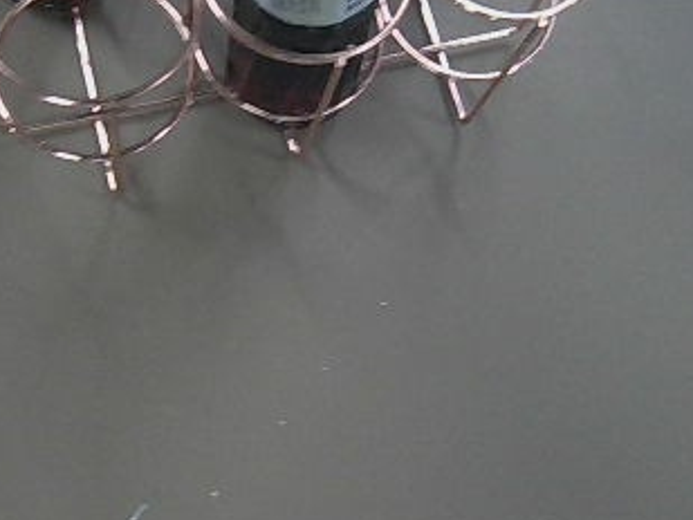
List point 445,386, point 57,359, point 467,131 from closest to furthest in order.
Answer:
point 57,359 → point 445,386 → point 467,131

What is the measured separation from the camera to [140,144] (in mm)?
493

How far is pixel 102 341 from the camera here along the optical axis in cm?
46.7

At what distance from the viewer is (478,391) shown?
49.4cm

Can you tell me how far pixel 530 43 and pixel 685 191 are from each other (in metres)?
0.111

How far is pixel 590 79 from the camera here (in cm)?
55.0

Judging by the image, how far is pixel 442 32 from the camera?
54.0cm

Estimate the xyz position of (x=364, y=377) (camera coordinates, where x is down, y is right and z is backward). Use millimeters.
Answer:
(54, 8, -485)

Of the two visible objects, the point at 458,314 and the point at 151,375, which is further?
the point at 458,314

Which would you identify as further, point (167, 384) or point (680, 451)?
point (680, 451)

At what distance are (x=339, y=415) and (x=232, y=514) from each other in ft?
0.212

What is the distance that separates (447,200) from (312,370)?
0.358 feet

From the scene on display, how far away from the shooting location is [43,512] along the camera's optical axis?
0.444 meters

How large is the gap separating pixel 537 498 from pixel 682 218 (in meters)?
0.165

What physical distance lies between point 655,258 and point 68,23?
0.314 meters

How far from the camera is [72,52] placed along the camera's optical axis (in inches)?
19.60

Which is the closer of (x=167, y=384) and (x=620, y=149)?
(x=167, y=384)

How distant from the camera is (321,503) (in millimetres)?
467

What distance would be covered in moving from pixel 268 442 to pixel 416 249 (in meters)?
0.117

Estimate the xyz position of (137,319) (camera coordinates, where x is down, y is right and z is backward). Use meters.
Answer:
(0.027, -0.095, -0.472)

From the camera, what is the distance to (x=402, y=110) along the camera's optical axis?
0.525 meters

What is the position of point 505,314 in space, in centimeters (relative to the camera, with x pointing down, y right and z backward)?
(2.6, 7.7, -50.6)

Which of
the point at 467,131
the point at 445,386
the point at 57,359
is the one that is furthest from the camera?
the point at 467,131
